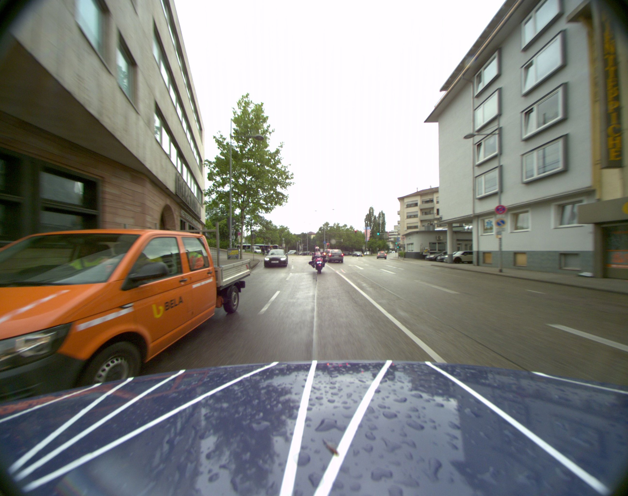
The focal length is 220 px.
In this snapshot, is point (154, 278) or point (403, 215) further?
point (403, 215)

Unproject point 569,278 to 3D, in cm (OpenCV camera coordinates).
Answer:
(1223, 137, 1062)

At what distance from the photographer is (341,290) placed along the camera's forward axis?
869 cm

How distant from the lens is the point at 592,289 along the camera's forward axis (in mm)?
8601

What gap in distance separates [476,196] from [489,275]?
8.18 meters

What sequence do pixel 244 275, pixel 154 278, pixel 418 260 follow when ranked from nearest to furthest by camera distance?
pixel 154 278 < pixel 244 275 < pixel 418 260

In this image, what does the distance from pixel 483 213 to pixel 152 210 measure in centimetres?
2197

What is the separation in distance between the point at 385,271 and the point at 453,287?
227 inches

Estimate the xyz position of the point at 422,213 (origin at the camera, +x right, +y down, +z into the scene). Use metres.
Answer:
(27.38, -9.51, 56.35)

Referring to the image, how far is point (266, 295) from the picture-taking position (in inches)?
318

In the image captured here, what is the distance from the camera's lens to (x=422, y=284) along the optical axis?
9.34 metres

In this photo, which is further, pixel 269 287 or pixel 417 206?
pixel 417 206

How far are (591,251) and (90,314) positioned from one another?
1776cm

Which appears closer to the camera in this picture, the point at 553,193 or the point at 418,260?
the point at 553,193

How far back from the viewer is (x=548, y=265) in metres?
12.7

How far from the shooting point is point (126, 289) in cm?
244

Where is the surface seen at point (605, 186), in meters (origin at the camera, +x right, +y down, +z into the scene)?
(13.30, -2.93, 10.10)

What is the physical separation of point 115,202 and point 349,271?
39.6ft

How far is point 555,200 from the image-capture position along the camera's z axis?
12233 millimetres

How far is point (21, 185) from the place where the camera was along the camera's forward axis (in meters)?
5.16

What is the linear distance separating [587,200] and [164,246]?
17421 mm

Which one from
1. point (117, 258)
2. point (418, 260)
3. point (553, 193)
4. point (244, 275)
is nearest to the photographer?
point (117, 258)

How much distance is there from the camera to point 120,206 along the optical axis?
7.67 m
